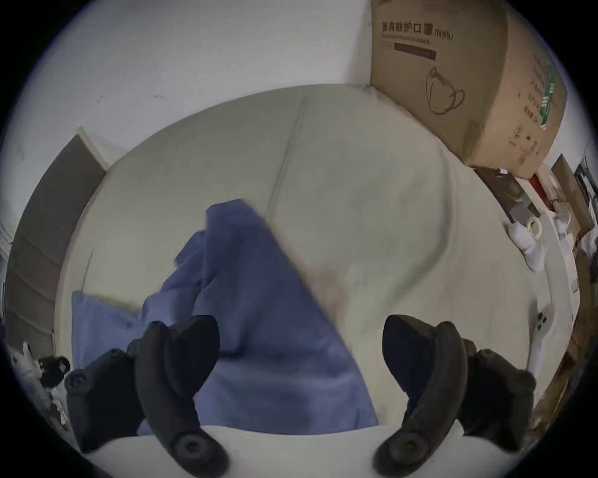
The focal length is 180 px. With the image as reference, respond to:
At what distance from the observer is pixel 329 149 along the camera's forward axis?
27.0 cm

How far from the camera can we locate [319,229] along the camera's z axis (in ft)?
0.643

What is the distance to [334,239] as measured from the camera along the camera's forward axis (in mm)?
189

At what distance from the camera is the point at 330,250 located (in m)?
0.183

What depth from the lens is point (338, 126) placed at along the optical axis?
1.022 feet

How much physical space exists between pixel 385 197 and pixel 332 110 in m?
0.309

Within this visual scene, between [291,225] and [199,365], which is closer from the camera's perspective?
[199,365]

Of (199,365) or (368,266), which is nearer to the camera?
(199,365)

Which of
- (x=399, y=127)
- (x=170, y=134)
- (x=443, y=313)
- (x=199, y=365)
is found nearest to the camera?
(x=199, y=365)

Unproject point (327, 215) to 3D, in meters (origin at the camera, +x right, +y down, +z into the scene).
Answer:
(0.033, -0.028, 0.204)

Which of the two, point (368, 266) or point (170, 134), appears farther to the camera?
point (170, 134)

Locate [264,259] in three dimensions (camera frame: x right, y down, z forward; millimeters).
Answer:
(-36, 21, 182)

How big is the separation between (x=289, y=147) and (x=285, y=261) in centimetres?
21.2

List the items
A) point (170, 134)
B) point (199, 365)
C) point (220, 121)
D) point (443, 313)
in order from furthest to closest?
point (170, 134) > point (220, 121) > point (443, 313) > point (199, 365)

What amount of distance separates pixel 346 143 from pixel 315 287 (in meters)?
0.252

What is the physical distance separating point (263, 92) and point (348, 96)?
1.106 feet

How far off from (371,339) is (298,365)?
69 mm

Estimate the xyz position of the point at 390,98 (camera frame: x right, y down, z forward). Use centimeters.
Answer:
(30.7, -47.6, 41.9)

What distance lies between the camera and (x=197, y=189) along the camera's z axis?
26.0 cm

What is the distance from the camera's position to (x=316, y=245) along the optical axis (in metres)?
0.187

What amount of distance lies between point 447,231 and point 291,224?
0.202 m

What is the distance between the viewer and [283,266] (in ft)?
0.583

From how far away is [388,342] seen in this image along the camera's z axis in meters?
0.087
